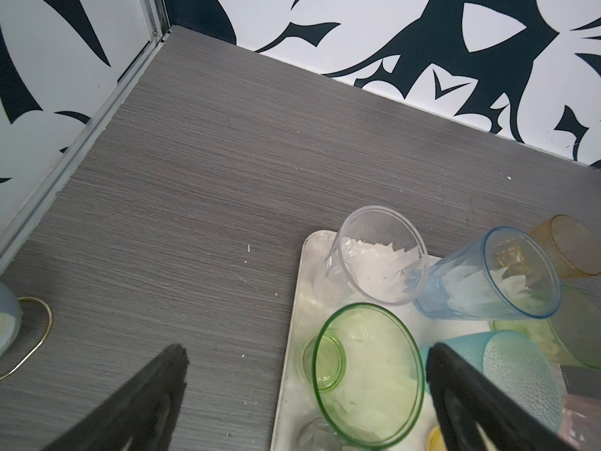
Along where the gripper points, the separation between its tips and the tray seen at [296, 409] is 3.6 in.
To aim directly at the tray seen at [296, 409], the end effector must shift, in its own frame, down.
